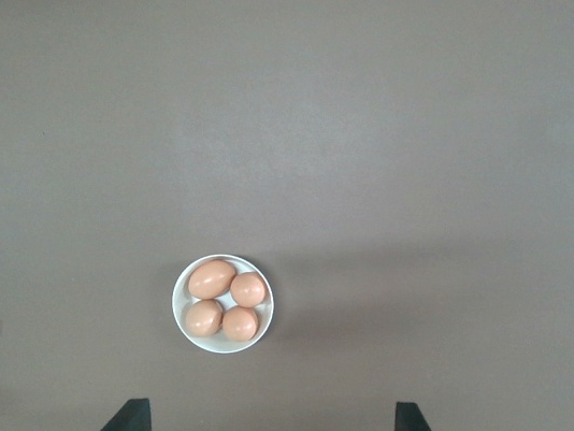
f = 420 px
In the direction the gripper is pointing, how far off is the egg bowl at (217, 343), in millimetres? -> Roughly 333 mm.
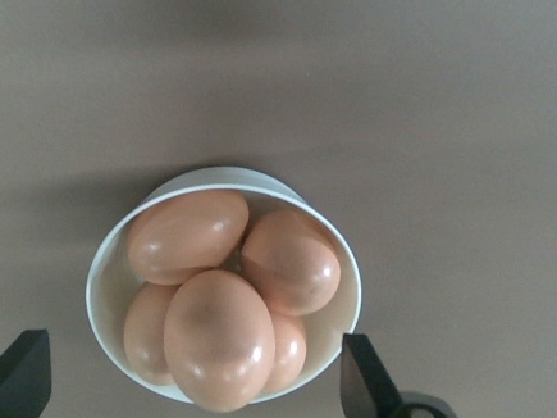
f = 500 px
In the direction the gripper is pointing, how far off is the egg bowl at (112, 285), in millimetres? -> Roughly 68 mm.
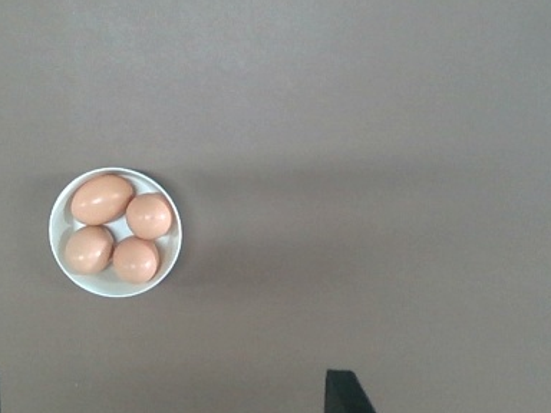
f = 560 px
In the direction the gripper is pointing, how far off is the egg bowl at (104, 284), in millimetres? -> Roughly 342 mm.
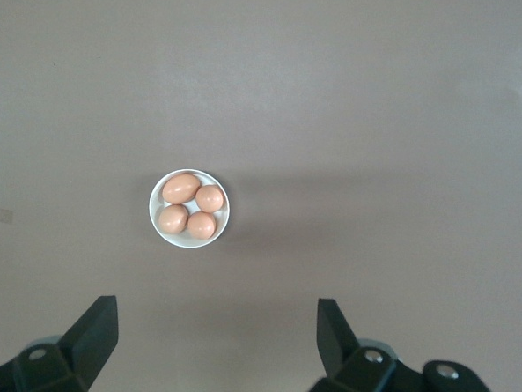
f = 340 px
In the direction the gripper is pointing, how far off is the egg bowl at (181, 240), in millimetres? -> Roughly 350 mm.
